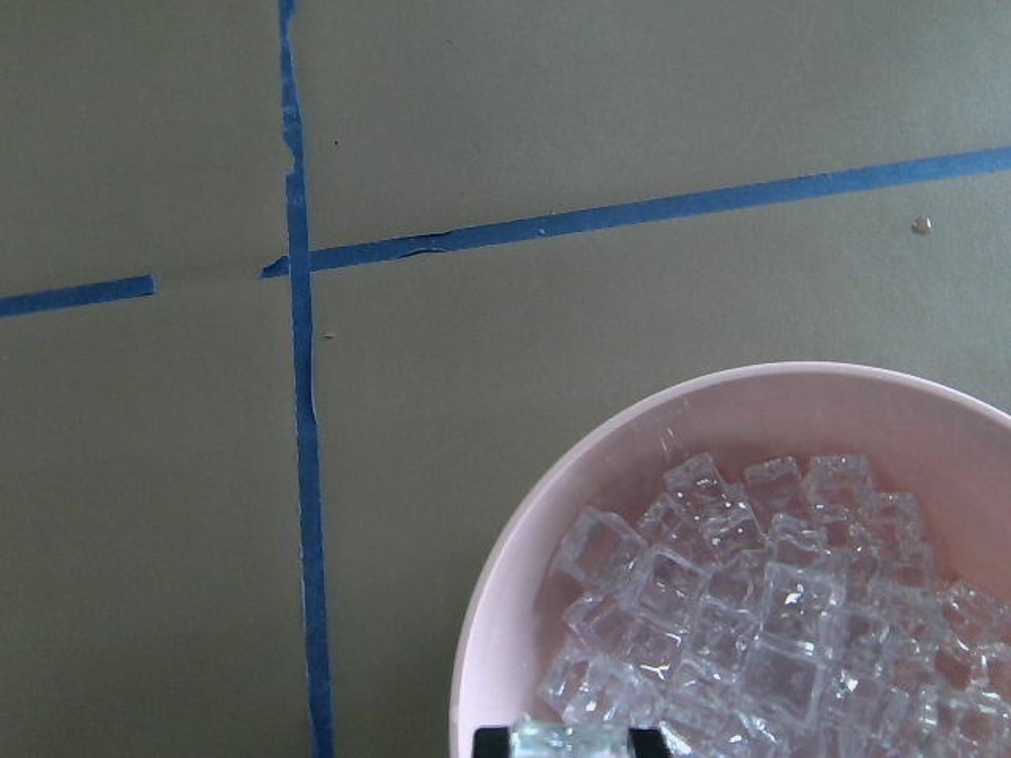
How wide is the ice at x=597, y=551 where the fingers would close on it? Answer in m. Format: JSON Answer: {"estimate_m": 0.025}
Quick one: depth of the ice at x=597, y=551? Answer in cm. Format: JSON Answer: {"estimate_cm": 26.3}
